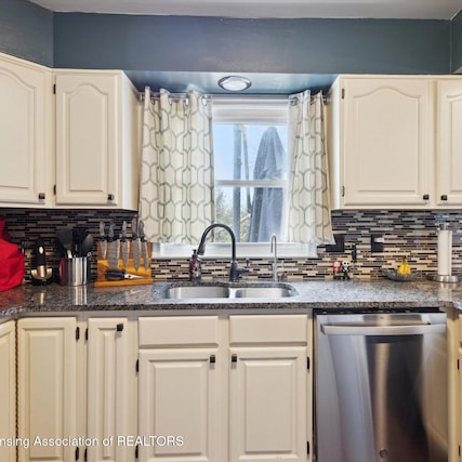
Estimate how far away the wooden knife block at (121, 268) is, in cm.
205.1
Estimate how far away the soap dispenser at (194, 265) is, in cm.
214.8
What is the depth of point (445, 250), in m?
2.09
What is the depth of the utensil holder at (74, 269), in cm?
198.9
